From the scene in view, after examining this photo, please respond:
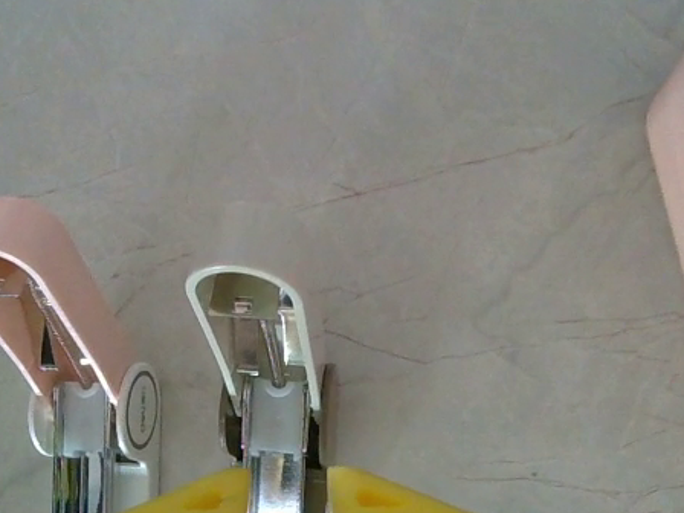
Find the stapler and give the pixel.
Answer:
(251, 327)

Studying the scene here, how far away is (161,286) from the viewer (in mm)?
175

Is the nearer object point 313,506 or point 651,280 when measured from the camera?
point 313,506

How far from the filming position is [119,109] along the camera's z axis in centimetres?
18.3

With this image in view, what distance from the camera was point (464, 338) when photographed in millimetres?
167

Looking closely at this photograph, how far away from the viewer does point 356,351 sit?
0.553ft

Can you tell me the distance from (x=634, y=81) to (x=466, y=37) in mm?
47

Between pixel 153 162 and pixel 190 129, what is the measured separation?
0.050 feet

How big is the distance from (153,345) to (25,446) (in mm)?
51

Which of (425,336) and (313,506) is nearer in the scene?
(313,506)

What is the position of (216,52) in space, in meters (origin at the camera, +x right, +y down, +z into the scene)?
(-0.039, -0.063, 0.183)

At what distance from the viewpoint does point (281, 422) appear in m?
0.145

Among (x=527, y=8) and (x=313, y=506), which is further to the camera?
(x=527, y=8)

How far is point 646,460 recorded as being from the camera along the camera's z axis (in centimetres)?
16.0

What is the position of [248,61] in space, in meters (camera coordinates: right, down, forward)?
(-0.029, -0.059, 0.182)

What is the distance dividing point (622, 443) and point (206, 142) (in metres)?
0.141

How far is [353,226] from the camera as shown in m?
0.173

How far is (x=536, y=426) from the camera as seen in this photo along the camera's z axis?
16.3 centimetres
